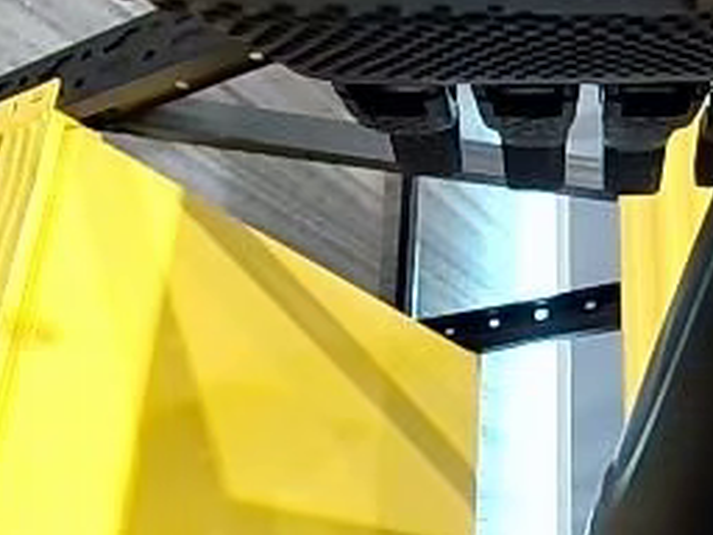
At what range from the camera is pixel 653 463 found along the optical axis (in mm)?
78

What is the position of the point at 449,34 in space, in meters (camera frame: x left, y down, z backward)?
(-0.010, -0.026, -0.094)

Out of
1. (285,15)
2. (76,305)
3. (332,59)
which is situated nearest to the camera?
(285,15)

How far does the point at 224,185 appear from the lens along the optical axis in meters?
0.93

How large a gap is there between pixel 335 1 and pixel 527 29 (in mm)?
26

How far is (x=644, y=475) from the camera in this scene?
0.262ft

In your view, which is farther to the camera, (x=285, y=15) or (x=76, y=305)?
(x=76, y=305)

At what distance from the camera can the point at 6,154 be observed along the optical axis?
56.6 centimetres

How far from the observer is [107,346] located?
541 mm

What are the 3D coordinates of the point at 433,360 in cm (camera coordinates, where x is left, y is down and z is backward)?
(-7.0, 8.5, -77.8)

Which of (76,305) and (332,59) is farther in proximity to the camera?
(76,305)

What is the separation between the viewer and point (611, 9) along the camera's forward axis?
68 mm

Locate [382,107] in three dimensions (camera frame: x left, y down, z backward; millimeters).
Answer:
(-5, -27, -144)

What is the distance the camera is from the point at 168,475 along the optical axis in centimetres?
54.9

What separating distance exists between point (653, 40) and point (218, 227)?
0.55 meters

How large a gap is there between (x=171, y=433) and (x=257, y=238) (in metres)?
0.15

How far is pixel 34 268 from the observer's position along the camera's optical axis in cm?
52.1

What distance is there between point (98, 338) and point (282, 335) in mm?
140

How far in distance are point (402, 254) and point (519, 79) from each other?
0.97m

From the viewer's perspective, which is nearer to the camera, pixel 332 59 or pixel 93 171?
pixel 332 59

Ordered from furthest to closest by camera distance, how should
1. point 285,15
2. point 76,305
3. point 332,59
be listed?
point 76,305 → point 332,59 → point 285,15

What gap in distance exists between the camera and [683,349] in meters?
0.07

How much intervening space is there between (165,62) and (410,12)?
452 mm
